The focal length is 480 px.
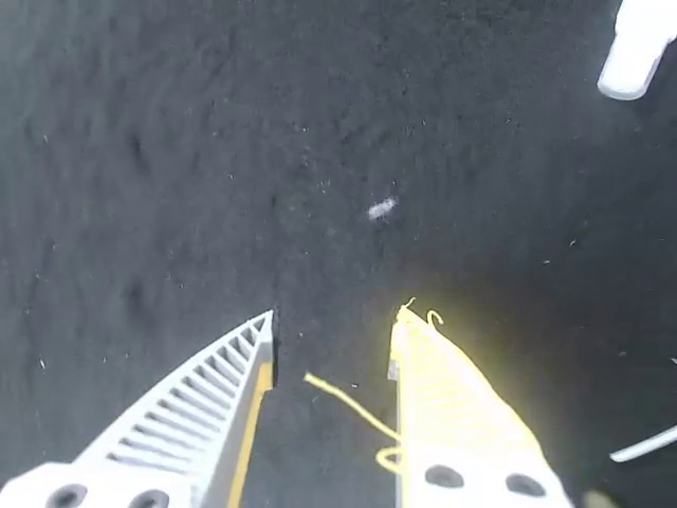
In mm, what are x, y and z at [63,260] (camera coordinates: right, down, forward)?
(-129, 7, 239)

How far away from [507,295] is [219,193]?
0.439 feet

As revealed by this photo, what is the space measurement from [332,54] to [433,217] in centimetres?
8.8

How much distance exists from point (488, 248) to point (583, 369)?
0.186 feet

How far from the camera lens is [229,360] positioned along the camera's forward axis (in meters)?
0.108

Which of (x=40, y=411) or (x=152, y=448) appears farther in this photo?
(x=40, y=411)

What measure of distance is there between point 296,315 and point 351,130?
85 mm

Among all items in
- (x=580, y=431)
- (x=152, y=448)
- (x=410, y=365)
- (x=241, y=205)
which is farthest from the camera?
(x=241, y=205)

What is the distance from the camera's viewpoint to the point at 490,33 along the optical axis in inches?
8.08

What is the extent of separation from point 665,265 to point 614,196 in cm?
3.1

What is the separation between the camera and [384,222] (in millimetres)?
206

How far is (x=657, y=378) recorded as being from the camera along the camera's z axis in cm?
17.5

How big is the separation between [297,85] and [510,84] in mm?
92

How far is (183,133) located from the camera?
0.768ft

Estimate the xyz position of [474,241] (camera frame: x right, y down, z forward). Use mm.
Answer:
(61, -2, 197)

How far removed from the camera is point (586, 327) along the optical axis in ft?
0.601

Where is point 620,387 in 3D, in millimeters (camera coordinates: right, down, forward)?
(108, 52, 178)

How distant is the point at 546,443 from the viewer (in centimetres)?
18.0

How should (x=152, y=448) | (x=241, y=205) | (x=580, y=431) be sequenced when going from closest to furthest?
(x=152, y=448) → (x=580, y=431) → (x=241, y=205)

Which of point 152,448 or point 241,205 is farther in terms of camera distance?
point 241,205

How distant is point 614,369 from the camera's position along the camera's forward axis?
0.587ft

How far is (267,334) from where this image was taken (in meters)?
0.115

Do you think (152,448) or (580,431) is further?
(580,431)
